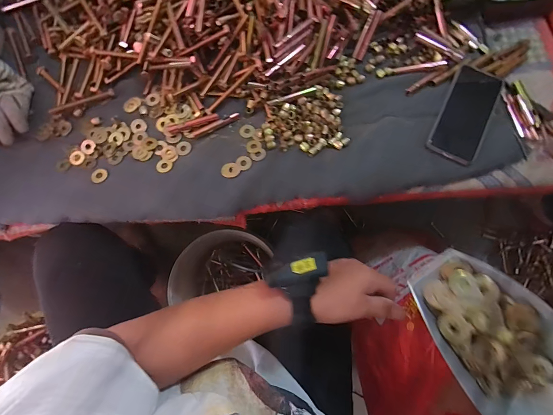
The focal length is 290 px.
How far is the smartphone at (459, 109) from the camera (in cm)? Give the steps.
Edges: (483, 72), (447, 158)
Real size across the view ≈ 15.2 cm
Apparent size = √((483 − 447)² + (158 − 72)²) = 93 px
Depth = focal length × real size ÷ apparent size = 290 × 15.2 ÷ 93 = 47.4 cm
